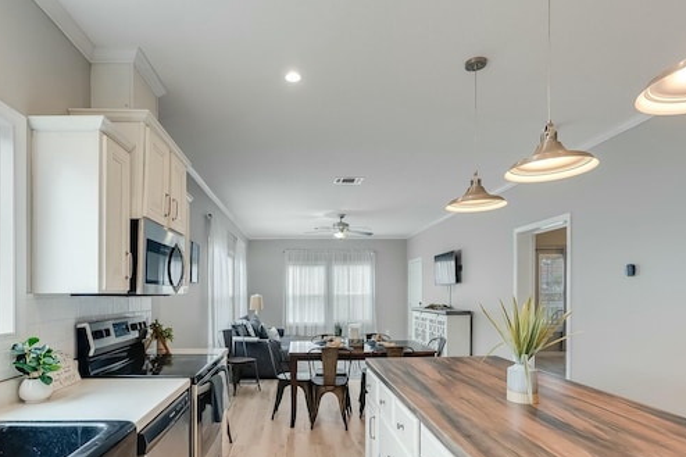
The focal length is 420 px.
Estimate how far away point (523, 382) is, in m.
1.766
